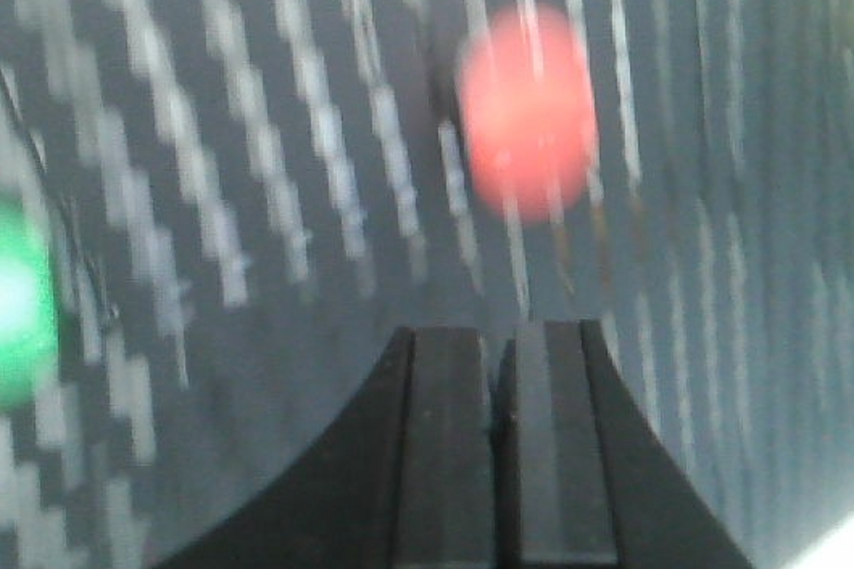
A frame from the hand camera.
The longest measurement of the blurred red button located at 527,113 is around 2.6 inches.
